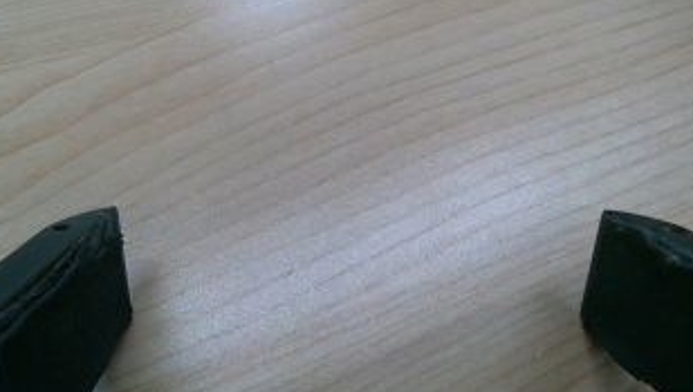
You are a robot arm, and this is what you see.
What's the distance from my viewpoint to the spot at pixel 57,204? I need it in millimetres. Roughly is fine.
101 mm.
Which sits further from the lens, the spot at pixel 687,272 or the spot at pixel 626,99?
The spot at pixel 626,99.
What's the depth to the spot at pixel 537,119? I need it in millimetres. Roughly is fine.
121 mm.
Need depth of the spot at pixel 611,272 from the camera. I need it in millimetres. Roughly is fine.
79 mm.
